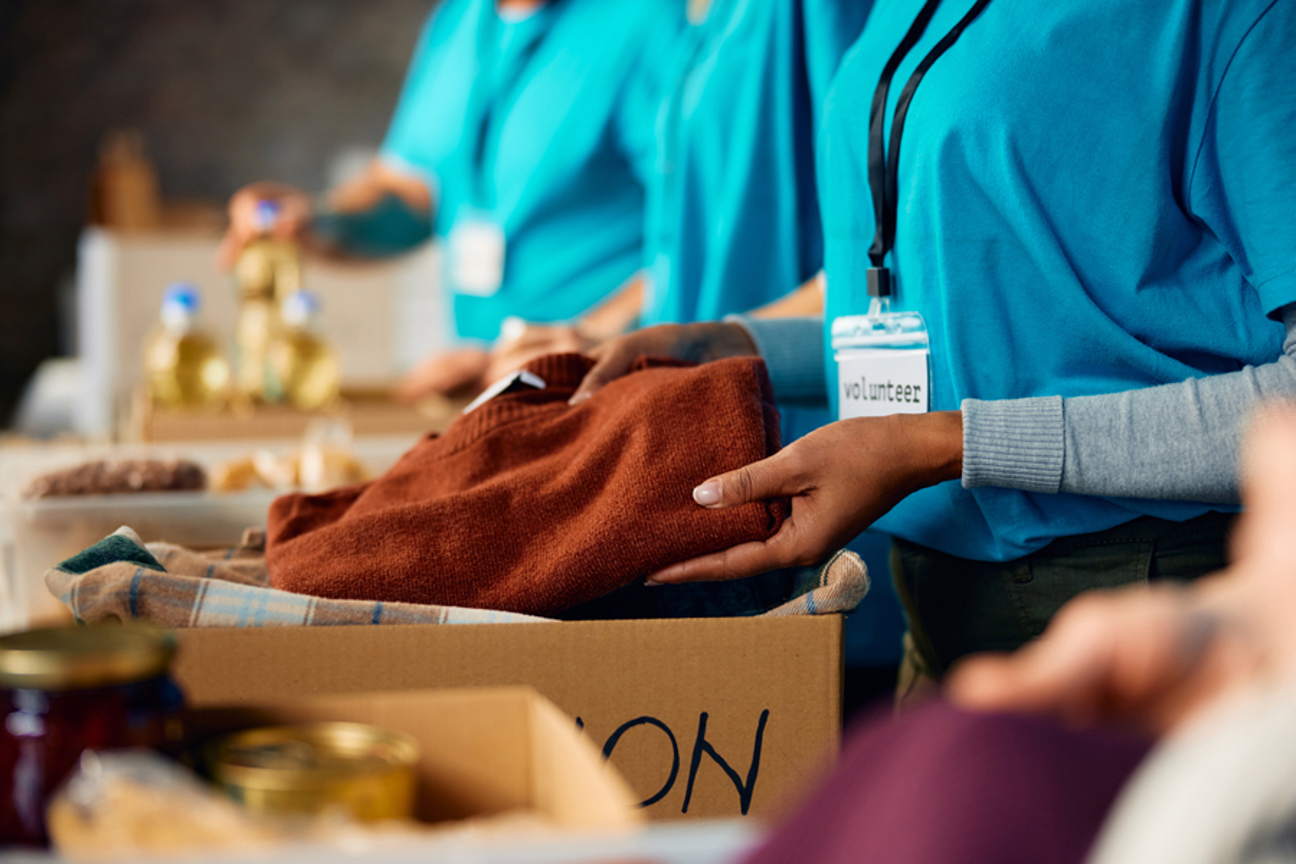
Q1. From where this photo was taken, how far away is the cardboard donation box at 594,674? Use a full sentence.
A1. The cardboard donation box at 594,674 lies at roughly 0.870 meters from the camera.

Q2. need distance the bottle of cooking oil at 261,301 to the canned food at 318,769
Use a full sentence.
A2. As the crow flies, the bottle of cooking oil at 261,301 to the canned food at 318,769 is 1.659 meters.

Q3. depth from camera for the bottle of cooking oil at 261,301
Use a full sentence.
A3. The bottle of cooking oil at 261,301 is at a depth of 2.275 meters.

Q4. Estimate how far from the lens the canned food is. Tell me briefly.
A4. The canned food sits 0.691 meters from the camera.

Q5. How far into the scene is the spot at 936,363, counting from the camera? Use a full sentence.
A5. Relative to the camera, the spot at 936,363 sits at a depth of 1.100 meters.

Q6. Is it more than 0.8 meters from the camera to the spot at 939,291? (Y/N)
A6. Y

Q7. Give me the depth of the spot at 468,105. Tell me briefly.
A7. The depth at the spot at 468,105 is 2.318 meters.

